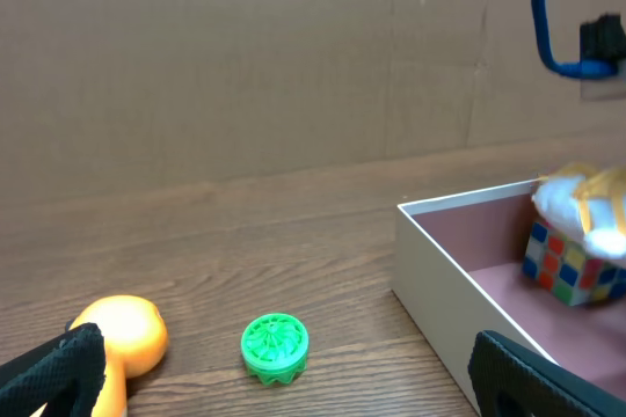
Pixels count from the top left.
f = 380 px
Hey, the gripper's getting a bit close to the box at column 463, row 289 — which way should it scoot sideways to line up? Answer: right
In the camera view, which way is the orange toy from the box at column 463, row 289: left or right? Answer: left
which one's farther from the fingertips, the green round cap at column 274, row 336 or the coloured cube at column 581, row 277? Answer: coloured cube
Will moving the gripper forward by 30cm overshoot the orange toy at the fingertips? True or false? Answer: true
